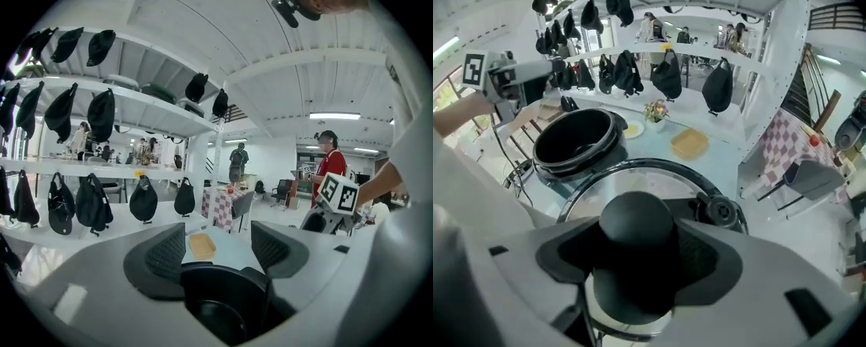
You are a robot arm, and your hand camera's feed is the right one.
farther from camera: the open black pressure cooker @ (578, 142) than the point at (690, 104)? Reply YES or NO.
NO
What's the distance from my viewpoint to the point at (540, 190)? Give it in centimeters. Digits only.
106
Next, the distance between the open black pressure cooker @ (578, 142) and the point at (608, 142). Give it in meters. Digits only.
0.19
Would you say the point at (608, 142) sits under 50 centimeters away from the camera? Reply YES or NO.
YES
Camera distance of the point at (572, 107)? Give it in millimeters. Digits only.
1116
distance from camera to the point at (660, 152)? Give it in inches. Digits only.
19
